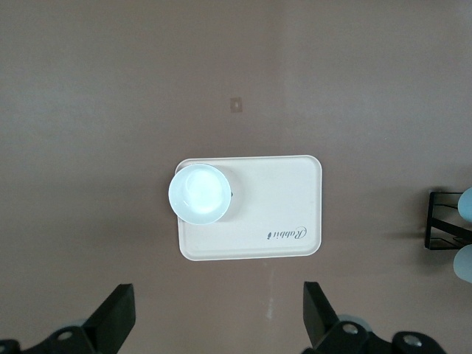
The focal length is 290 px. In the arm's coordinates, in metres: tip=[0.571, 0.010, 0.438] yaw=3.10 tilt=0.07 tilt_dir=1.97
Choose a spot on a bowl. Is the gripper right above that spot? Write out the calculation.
Bowl: at (199, 188)
Spot straight below the gripper: (227, 182)
Gap right in the image ≈ -0.057 m
Gap up in the image ≈ -0.015 m
Image right, in the arm's axes = (cos(yaw), sin(yaw)) = (cos(3.10), sin(3.10)) = (-0.999, 0.042)
Image up, in the arm's axes = (-sin(yaw), cos(yaw)) = (-0.042, -0.999)
Move = gap right × image right + gap up × image up = -0.057 × (-0.999, 0.042) + (-0.015) × (-0.042, -0.999) = (0.058, 0.013) m
Goal = tip + move = (0.571, 0.010) + (0.058, 0.013) = (0.629, 0.023) m
Length of the move = √(0.058² + 0.013²) = 0.059 m
Lined up (within 0.02 m)? 0.059 ≥ 0.02, so no
